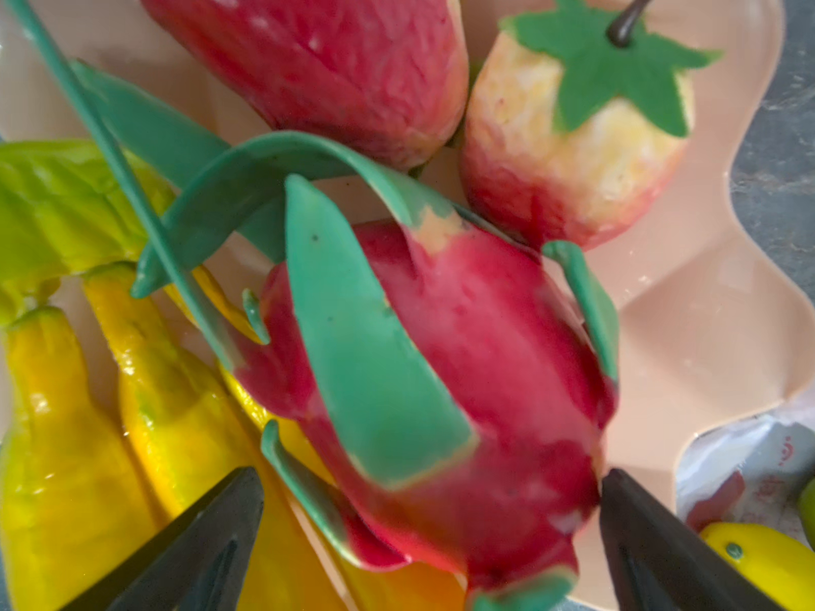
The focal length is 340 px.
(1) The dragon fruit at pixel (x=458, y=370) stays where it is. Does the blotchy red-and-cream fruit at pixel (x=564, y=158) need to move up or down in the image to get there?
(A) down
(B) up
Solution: (A)
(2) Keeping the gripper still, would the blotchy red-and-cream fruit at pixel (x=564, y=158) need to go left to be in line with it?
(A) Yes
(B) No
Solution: (A)
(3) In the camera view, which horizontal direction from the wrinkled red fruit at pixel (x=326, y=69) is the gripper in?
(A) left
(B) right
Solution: (B)
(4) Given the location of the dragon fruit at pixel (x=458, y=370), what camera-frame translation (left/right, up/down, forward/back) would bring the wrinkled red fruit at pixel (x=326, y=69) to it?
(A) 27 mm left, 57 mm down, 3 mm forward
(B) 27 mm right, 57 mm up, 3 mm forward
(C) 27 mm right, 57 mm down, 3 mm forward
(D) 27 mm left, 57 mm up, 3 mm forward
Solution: (C)
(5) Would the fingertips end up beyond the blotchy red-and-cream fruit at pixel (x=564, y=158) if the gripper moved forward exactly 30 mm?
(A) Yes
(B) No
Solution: (A)
